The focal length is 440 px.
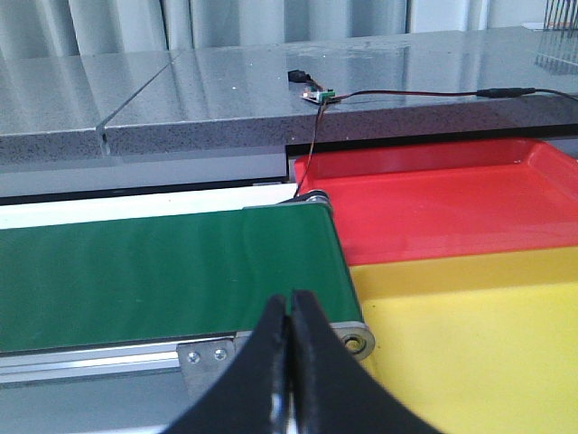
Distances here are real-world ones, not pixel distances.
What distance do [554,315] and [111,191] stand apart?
0.520 m

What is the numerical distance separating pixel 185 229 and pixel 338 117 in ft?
0.876

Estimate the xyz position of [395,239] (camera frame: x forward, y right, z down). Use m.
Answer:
(0.460, 0.112, 0.034)

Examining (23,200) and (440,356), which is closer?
(440,356)

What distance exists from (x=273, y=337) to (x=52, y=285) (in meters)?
0.273

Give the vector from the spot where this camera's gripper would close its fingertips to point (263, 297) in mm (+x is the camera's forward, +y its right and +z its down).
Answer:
(169, -18, 26)

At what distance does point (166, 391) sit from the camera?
10.96 inches

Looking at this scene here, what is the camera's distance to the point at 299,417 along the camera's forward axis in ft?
0.312

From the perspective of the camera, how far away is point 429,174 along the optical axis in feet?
1.931

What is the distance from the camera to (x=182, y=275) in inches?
12.25

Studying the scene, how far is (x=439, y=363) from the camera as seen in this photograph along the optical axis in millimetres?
315

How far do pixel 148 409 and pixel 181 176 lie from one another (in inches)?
13.99

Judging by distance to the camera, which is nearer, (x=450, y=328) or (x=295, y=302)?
(x=295, y=302)

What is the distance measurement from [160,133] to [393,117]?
0.288 meters

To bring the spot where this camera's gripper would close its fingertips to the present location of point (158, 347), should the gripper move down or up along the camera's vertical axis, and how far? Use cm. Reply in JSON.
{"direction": "down", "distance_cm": 5.0}

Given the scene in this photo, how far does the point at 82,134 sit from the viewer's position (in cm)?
54.0

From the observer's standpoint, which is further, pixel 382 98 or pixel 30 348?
pixel 382 98

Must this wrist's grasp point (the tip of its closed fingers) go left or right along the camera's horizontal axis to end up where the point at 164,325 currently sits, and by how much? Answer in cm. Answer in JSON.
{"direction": "left", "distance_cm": 7.6}

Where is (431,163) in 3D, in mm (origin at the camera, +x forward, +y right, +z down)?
(593, 192, -58)

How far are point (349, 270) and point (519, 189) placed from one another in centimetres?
33.7

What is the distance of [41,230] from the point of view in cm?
37.8

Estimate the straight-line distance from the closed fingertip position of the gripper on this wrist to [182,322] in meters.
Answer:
0.171

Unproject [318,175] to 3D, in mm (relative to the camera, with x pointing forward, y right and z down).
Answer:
(592, 43, -41)

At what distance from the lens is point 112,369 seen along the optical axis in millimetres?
263

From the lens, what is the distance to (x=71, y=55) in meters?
1.124

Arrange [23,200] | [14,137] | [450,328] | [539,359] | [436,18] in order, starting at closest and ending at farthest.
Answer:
[539,359] < [450,328] < [14,137] < [23,200] < [436,18]

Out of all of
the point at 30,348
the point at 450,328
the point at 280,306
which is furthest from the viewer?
the point at 450,328
